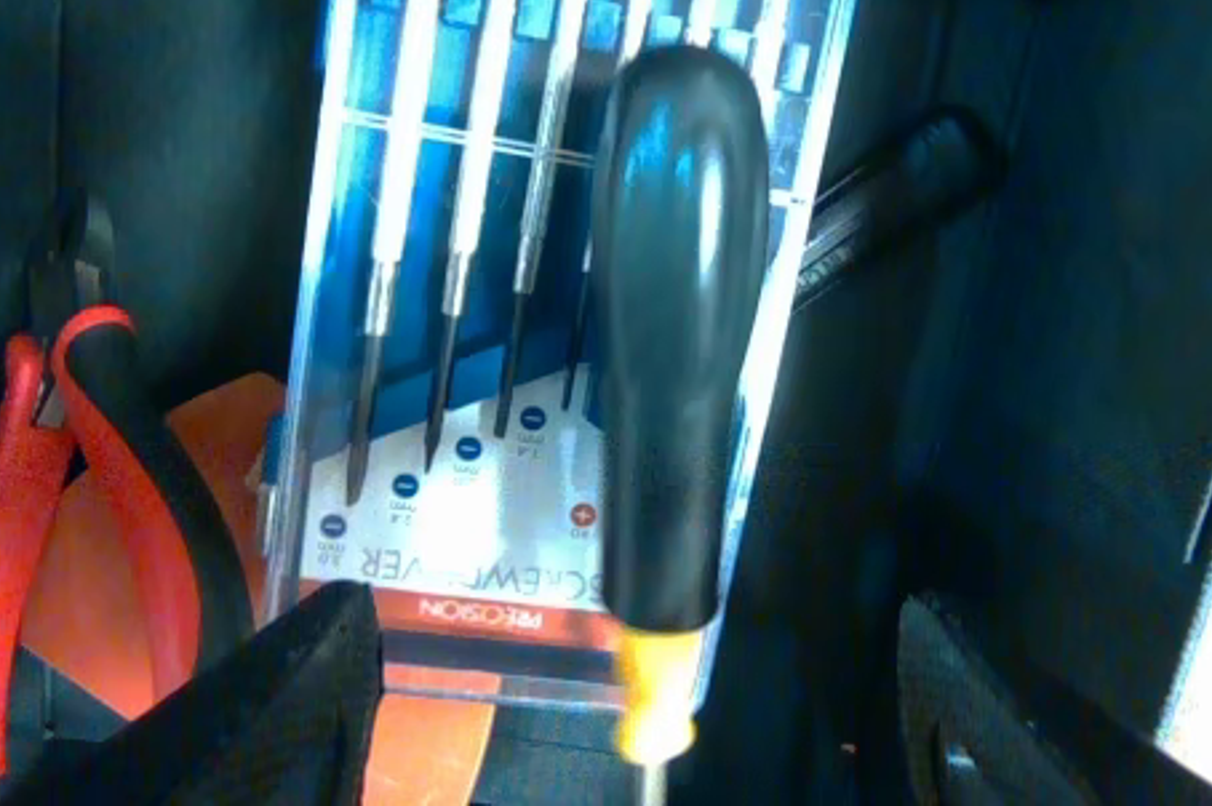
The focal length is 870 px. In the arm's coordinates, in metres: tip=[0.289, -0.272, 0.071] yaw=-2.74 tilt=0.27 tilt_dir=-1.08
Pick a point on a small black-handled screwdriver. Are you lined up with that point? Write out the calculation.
Small black-handled screwdriver: at (679, 169)
Spot straight below the gripper: (651, 425)
Error right in the picture: about 0.004 m
Error up in the picture: about 0.050 m
Picture right, in the arm's axes = (cos(yaw), sin(yaw)) = (cos(-2.74), sin(-2.74)) = (-0.920, -0.391)
Picture up, in the arm's axes = (-sin(yaw), cos(yaw)) = (0.391, -0.920)
Move = error right * picture right + error up * picture up = 0.004 * (-0.920, -0.391) + 0.050 * (0.391, -0.920) = (0.016, -0.048) m
New position = tip + move = (0.289, -0.272) + (0.016, -0.048) = (0.305, -0.320) m
Distance to move = sqrt(0.016^2 + (-0.048)^2) = 0.051 m
Lined up (within 0.02 m)? 0.051 >= 0.02, so no
